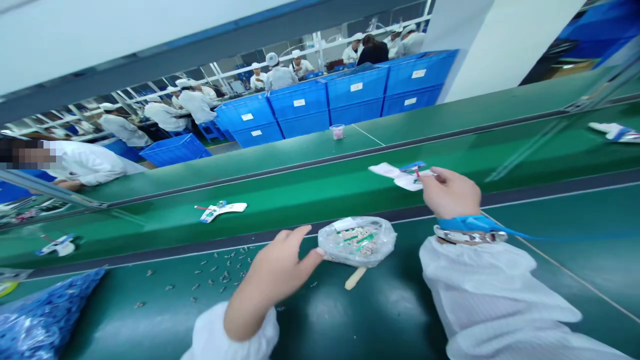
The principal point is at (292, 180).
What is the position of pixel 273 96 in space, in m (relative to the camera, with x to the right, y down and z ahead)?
(-0.172, -1.020, 1.447)

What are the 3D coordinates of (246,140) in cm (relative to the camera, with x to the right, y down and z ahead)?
(-51.5, -59.2, 178.5)

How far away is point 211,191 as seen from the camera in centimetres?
73.1

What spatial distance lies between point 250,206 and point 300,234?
32.9cm

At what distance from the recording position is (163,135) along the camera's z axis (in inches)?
231.23

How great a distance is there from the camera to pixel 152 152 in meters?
1.854

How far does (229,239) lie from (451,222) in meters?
0.482

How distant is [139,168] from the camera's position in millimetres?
1273

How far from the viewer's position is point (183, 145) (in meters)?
1.880

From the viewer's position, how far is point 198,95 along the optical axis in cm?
288.0

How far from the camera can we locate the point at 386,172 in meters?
0.405

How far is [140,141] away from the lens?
150.49 inches

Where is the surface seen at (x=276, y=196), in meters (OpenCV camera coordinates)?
(-0.054, 0.072, 0.544)

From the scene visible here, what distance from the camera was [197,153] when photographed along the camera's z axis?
211.7 cm
